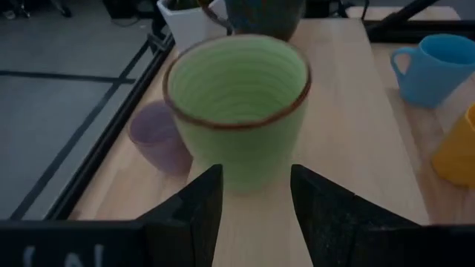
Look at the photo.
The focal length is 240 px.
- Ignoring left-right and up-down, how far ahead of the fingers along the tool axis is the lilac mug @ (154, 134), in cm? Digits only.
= 25.0
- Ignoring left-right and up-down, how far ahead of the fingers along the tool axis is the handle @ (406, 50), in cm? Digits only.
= 34.3
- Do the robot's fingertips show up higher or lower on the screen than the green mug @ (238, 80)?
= lower
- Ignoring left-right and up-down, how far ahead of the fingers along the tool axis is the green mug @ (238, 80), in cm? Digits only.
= 9.2
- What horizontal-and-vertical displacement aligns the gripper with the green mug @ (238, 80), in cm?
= left by 1.1; up by 3.2
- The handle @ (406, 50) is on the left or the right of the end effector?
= right
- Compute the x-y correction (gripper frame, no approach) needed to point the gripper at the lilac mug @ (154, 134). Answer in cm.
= left by 14.2; down by 6.8
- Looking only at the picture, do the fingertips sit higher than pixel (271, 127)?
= no
